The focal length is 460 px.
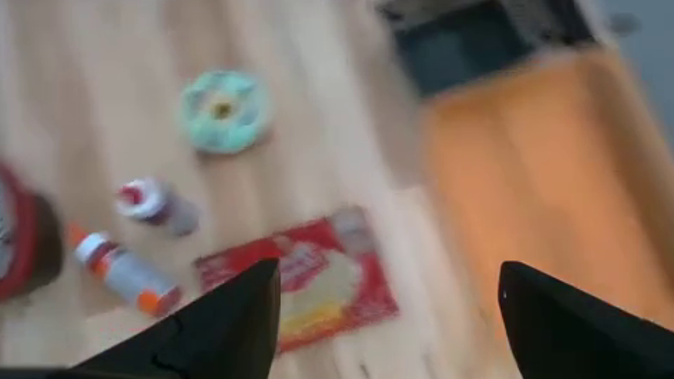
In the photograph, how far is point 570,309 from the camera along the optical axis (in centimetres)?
7.6

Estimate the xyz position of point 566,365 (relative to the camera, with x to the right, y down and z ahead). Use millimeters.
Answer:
(40, 30, 77)

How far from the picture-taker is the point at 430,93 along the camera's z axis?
46.5 cm

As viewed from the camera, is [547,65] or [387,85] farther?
[387,85]

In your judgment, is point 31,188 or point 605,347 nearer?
point 605,347

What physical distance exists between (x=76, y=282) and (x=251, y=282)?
0.413m

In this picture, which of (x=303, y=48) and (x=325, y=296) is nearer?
(x=325, y=296)

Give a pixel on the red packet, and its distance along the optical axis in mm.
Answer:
(299, 276), 411 mm

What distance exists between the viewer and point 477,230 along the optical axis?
0.431 meters

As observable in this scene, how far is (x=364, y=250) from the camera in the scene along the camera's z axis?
1.361 feet

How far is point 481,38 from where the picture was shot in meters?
0.478

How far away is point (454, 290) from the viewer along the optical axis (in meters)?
0.419

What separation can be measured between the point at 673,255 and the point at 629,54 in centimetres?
124.2

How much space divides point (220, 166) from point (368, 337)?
0.215 m

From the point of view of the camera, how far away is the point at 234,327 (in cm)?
7.5

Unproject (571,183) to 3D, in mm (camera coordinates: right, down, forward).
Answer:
(228, -5, 438)

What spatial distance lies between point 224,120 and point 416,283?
0.773ft

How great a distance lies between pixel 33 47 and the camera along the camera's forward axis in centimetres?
49.2
